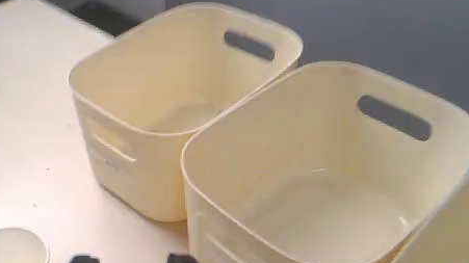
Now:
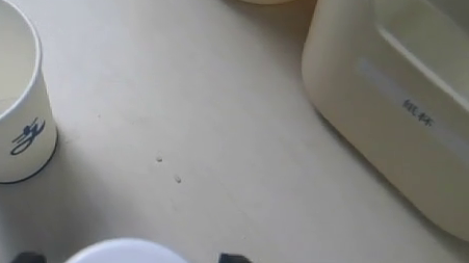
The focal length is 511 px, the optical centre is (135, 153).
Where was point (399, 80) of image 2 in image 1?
[222, 258]
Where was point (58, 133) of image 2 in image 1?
out of view
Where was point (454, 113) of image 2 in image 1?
out of view
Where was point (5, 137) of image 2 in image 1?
out of view
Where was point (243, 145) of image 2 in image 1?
out of view
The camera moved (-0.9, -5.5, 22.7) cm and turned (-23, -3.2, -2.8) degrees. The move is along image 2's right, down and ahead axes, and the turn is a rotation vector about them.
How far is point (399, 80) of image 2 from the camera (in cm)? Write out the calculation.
Match in image 1: (222, 258)
Lens distortion: small
With the camera's turn undone = (222, 258) rotated by (23, 3.2, 2.8) degrees = (252, 55)
Disparity in x = 252 - 399 = -147 px
Pixels from centre = 252 - 135 = 117 px
Depth = (focal length * move right - pixels from centre * move ahead) / disparity = (511 * (-0.9) - 117 * 22.7) / (-147) = (-459.9 - 2655.9) / (-147) = -3115.8 / (-147) = 21.2 cm
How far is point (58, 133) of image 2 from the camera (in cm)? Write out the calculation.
Match in image 1: out of view, so can't triangulate
Depth ~ 30.0 cm
